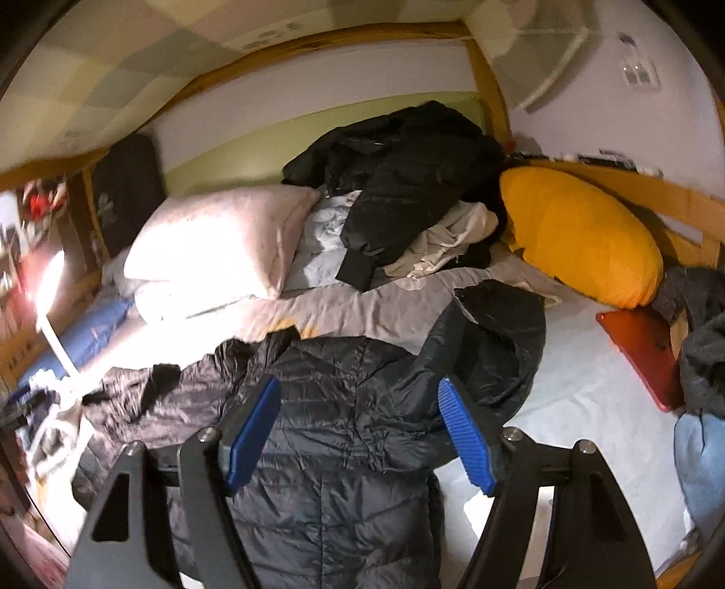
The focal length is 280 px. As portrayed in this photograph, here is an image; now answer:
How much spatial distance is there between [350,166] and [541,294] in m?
0.654

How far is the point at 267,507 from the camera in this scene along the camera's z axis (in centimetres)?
22.1

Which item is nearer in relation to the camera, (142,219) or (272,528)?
(272,528)

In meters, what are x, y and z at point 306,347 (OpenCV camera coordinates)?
(-0.092, 0.070, 0.455)

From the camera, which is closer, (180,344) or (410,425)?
(410,425)

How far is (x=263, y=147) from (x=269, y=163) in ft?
0.251

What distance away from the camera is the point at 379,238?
64.3cm

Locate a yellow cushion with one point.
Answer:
(580, 231)

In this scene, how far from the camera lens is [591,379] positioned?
0.867ft

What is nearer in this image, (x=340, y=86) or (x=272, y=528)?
(x=272, y=528)

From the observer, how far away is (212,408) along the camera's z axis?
1.221 feet

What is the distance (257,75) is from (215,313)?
3.255 feet

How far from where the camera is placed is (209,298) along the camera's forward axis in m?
0.779

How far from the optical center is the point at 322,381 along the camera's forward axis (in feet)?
1.276

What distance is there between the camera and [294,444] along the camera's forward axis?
0.296 m

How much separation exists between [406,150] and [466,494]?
2.492 feet

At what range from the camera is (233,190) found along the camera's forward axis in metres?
0.807

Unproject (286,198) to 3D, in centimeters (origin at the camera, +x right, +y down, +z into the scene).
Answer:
(-23.4, -33.7, 80.9)
